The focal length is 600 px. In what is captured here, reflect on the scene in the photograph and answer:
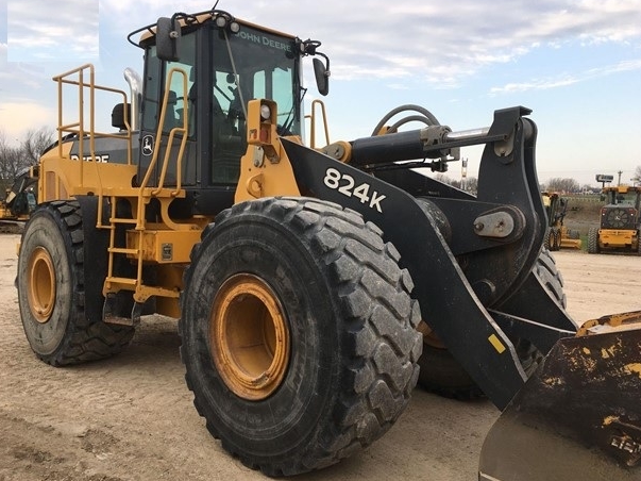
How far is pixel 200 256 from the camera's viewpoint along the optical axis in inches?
145

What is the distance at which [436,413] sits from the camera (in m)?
4.33

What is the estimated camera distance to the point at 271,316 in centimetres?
346

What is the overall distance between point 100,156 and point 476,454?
16.0 feet

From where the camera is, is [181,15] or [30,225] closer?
[181,15]

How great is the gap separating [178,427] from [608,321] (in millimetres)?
2704

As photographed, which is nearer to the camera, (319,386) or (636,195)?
(319,386)

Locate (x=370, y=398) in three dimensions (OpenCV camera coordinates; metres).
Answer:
(0.24, 0.76, 2.86)

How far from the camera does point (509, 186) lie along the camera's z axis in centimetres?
352

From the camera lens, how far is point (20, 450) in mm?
3560

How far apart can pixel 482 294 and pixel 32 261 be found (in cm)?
435

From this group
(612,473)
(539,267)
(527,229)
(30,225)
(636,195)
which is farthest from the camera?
(636,195)

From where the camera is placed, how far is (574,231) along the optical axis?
82.6 ft

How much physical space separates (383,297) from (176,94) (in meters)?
3.03

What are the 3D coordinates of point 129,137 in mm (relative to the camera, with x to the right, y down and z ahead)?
(-1842, -987, 5722)

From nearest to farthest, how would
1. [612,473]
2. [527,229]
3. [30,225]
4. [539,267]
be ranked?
1. [612,473]
2. [527,229]
3. [539,267]
4. [30,225]

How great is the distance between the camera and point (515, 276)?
11.7 feet

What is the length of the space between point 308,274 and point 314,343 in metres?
0.35

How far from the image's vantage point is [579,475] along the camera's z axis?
2361mm

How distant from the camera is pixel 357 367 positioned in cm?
283

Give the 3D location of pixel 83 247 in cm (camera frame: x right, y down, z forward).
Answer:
(-204, 6, 510)

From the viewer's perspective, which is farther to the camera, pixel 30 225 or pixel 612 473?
pixel 30 225

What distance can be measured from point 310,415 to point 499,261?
1.51 m
